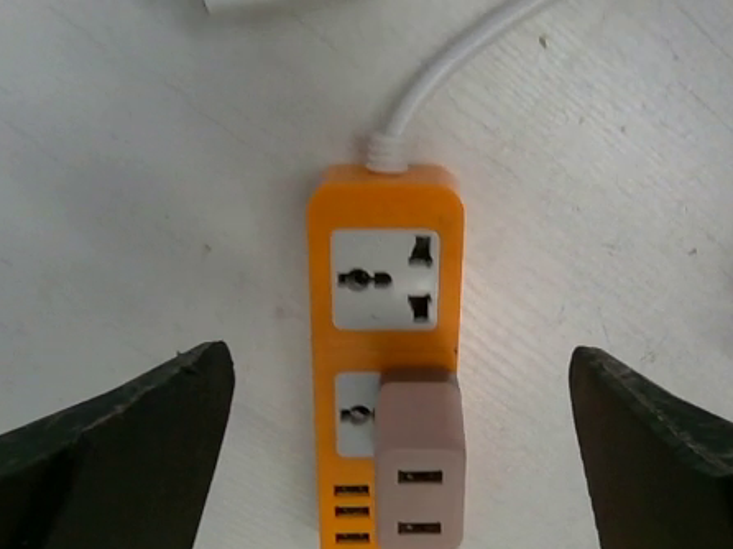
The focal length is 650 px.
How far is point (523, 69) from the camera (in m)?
0.21
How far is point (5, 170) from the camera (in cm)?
21.9
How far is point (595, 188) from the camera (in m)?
0.23
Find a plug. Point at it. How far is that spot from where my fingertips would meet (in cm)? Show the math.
Where the fingertips would meet: at (398, 361), depth ≈ 14.9 cm
Plug: at (421, 442), depth ≈ 17.8 cm
Ahead = object depth - fingertip depth = 17.8 - 14.9 = 2.9 cm
Right of the fingertips ≈ 0.5 cm
Down from the fingertips ≈ 2.6 cm
Straight-line distance = sqrt(ahead^2 + right^2 + down^2) = sqrt(2.9^2 + 0.5^2 + 2.6^2) = 3.9 cm
